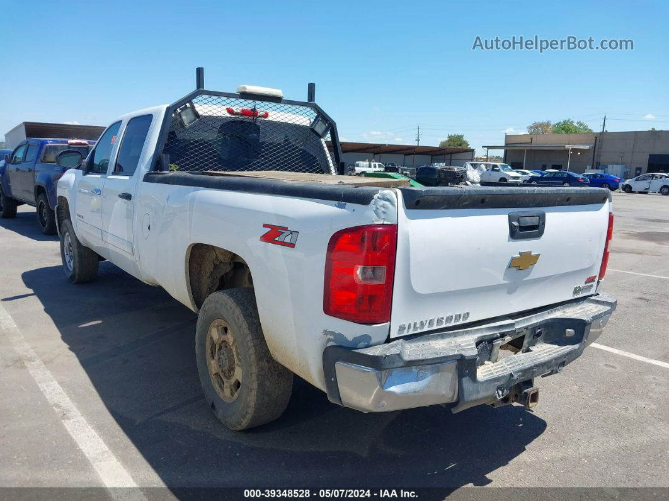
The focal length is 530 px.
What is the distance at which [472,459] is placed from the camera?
3.16 m

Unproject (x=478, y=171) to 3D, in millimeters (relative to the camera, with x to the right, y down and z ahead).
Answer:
(11403, -6288, 41656)

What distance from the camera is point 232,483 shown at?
111 inches

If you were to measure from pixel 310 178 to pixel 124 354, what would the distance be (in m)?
2.26

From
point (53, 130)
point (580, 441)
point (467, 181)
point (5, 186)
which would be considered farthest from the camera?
point (53, 130)

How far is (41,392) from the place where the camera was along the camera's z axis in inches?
150

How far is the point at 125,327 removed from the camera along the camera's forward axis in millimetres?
5273

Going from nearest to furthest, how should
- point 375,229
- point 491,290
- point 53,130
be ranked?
point 375,229 → point 491,290 → point 53,130

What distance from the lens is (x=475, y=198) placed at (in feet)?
8.70

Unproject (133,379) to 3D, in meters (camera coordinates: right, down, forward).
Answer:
(-1.56, 1.00, 4.09)

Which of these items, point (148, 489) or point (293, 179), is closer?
point (148, 489)

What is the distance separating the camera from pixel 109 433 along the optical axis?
3305 mm

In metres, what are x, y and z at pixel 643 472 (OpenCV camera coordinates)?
(1.80, 1.30, 3.07)

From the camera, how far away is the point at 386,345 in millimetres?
2451

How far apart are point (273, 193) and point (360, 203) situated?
69cm

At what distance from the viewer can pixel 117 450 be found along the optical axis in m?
3.12

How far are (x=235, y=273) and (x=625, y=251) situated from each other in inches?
395

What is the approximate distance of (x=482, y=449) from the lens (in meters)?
3.29

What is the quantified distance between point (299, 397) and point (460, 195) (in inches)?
82.4

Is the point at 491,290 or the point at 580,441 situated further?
the point at 580,441

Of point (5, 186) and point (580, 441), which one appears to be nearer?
point (580, 441)

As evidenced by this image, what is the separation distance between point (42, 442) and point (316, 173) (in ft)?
11.2

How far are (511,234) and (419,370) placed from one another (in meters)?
0.93
